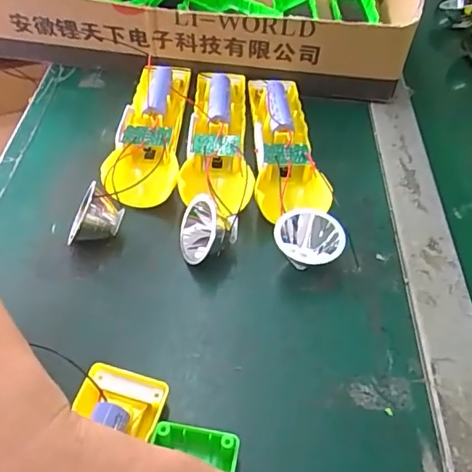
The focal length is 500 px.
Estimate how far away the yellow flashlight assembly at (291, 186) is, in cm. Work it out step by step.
Endpoints: (253, 80), (320, 265)
Real size ≈ 15.0 cm
Apparent size = √((320 − 253)² + (265 − 80)²) = 197 px
Distance from the camera = focal length × real size ÷ apparent size = 500 × 15.0 ÷ 197 = 38.1 cm
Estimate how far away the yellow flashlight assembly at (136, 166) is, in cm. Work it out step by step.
Endpoints: (184, 68), (104, 238)
Real size ≈ 14.2 cm
Apparent size = √((184 − 104)² + (238 − 68)²) = 188 px
Distance from the camera = focal length × real size ÷ apparent size = 500 × 14.2 ÷ 188 = 37.8 cm
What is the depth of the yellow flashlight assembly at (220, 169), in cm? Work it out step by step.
Endpoints: (203, 72), (203, 261)
Real size ≈ 14.4 cm
Apparent size = 261 − 72 = 189 px
Distance from the camera = focal length × real size ÷ apparent size = 500 × 14.4 ÷ 189 = 38.1 cm
